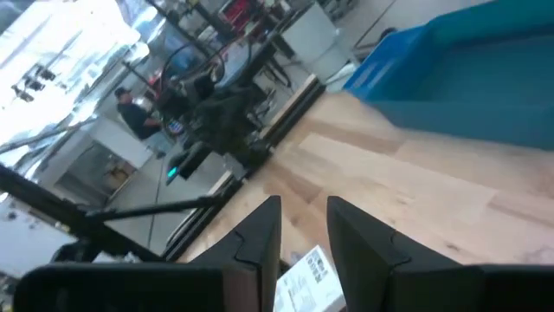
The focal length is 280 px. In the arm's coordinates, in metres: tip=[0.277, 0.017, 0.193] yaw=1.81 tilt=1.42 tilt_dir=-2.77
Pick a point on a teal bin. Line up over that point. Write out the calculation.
Teal bin: pixel (454, 76)
Where the gripper would land: below the picture
Error right in the picture ~ 0.166 m
Error up in the picture ~ 0.346 m
Picture right, in the arm's axes = (cos(yaw), sin(yaw)) = (cos(1.81), sin(1.81)) = (-0.237, 0.972)
Picture up, in the arm's axes = (-sin(yaw), cos(yaw)) = (-0.972, -0.237)
Move = error right * picture right + error up * picture up = 0.166 * (-0.237, 0.972) + 0.346 * (-0.972, -0.237) = (-0.376, 0.079) m
Goal = tip + move = (0.277, 0.017) + (-0.376, 0.079) = (-0.099, 0.096) m
Length of the move = sqrt((-0.376)**2 + 0.079**2) = 0.384 m
Lined up before moving (within 0.02 m)? 0.384 >= 0.02, so no
